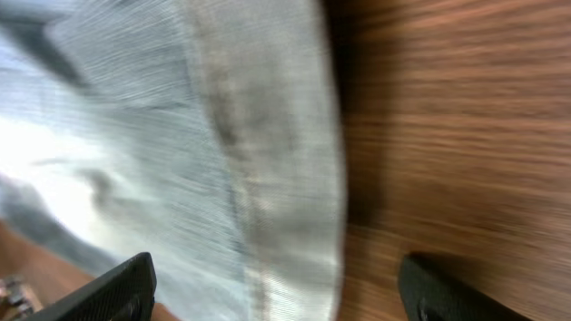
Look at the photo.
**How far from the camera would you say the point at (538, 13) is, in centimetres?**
5.7 centimetres

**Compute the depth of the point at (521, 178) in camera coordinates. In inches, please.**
2.7 inches

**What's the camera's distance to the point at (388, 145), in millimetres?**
83 millimetres

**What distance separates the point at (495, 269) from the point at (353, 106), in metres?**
0.059 metres

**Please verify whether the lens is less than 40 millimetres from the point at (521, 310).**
No

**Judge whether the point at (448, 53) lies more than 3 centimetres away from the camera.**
Yes

